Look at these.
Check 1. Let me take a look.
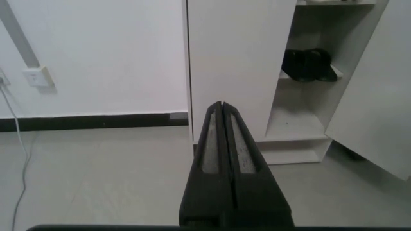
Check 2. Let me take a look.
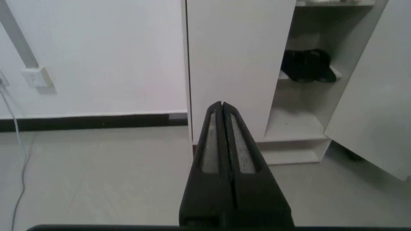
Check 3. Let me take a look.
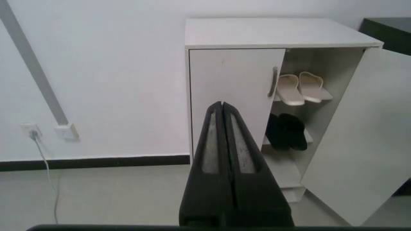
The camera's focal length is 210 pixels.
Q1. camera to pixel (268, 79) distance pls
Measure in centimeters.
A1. 54.9

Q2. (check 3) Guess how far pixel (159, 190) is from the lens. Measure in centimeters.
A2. 100.6

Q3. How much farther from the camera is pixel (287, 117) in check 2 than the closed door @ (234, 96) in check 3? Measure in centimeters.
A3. 22.8

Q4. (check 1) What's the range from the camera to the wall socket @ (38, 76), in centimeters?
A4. 75.5

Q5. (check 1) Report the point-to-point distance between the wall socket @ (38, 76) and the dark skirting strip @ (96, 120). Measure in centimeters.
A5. 25.4

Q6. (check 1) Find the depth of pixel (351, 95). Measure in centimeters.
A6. 60.3

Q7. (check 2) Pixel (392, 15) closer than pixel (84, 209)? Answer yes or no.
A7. yes

